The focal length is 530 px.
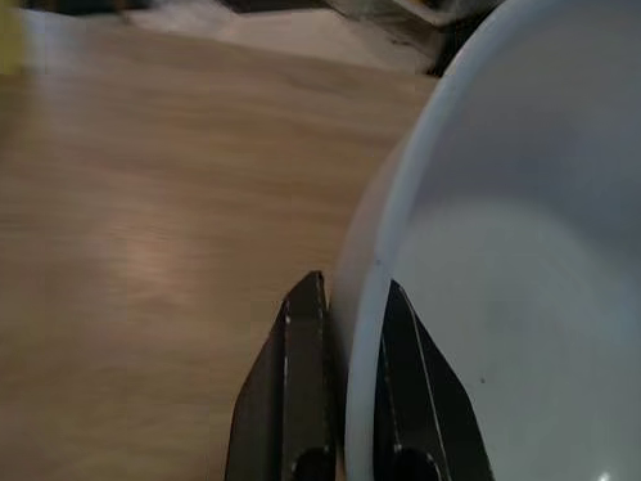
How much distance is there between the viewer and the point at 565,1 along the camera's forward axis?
0.086m

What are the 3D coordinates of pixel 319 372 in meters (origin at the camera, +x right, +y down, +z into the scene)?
(0.000, 0.018, 0.073)

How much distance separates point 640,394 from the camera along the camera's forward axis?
0.146m

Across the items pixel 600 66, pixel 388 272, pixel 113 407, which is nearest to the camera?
pixel 388 272

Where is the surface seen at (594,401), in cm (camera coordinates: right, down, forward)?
(7.1, 4.2, 14.3)

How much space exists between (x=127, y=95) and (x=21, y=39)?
87 mm

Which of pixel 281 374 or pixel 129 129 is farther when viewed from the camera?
pixel 129 129

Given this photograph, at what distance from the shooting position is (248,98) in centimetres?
39.6

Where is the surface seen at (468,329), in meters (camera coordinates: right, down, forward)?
(0.035, 0.021, 0.127)

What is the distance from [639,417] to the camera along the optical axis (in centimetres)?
14.5

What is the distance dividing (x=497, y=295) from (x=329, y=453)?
0.082 meters

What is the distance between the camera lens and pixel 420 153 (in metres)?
0.070

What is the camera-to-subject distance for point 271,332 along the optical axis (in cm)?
8.5

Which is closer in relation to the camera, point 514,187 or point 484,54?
point 484,54

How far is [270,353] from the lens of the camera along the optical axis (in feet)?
0.262

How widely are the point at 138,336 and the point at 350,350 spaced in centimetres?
19.0

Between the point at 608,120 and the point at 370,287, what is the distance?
0.095 metres

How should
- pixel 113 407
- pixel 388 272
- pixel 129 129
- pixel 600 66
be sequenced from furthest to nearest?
pixel 129 129 > pixel 113 407 > pixel 600 66 > pixel 388 272

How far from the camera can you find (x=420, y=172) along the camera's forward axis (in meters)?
0.071

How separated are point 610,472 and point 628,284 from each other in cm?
4.9

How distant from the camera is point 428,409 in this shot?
0.069 m

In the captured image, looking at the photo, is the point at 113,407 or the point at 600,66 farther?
the point at 113,407
